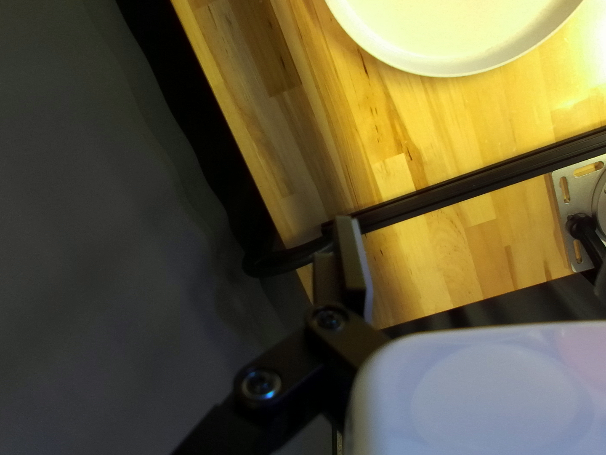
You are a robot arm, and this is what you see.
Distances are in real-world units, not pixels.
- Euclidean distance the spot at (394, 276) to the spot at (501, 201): 0.138 m.
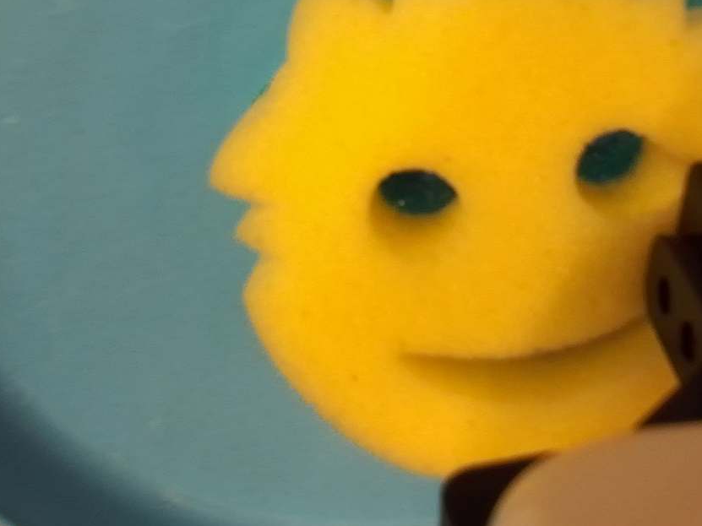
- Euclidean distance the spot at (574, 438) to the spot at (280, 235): 0.067 m.
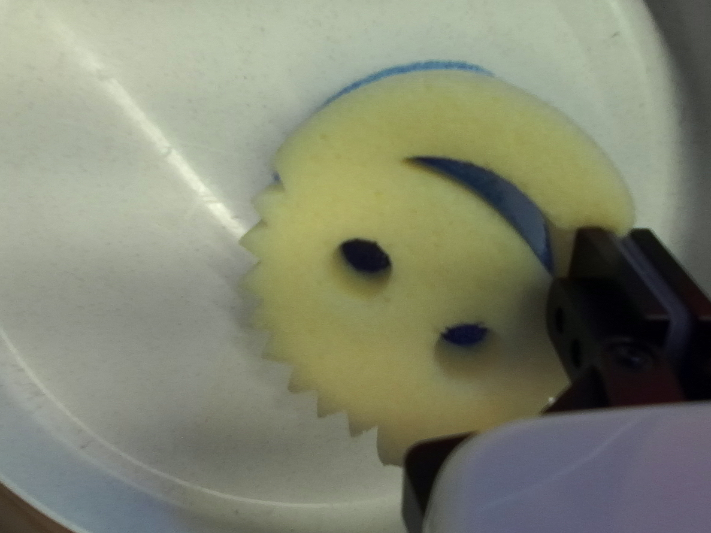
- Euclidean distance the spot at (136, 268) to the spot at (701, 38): 0.177 m.
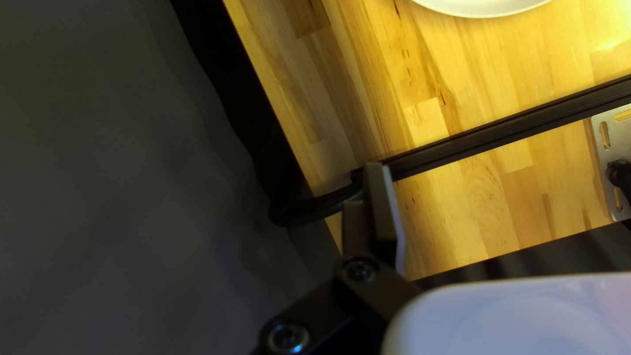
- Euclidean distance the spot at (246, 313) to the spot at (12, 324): 0.241 m.
